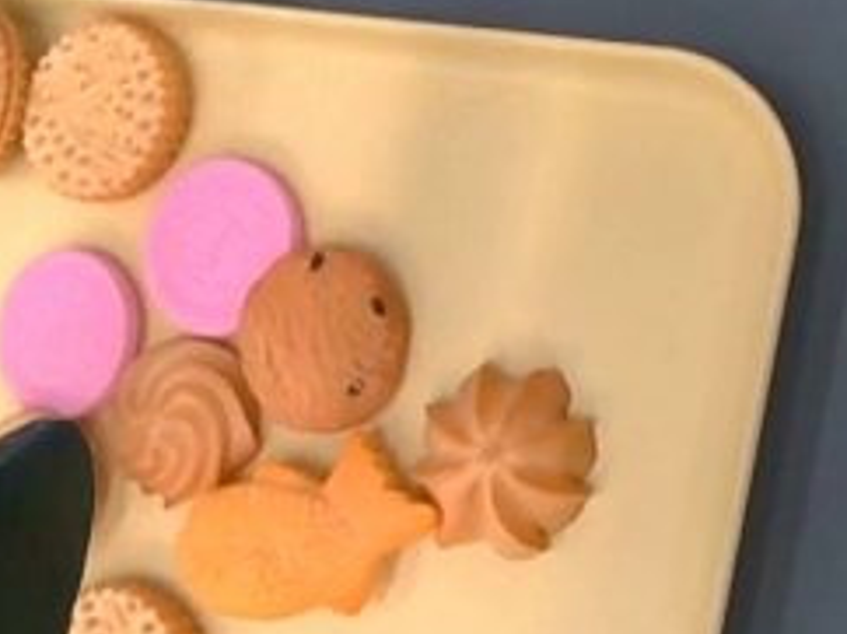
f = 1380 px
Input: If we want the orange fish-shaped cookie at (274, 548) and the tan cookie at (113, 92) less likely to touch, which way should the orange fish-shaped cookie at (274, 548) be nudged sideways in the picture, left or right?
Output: Right.
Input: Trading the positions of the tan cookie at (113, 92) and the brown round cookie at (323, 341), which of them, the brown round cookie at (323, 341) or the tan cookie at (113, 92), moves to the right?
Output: The tan cookie.
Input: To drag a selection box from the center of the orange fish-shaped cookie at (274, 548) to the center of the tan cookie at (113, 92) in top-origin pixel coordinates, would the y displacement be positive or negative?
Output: Negative.
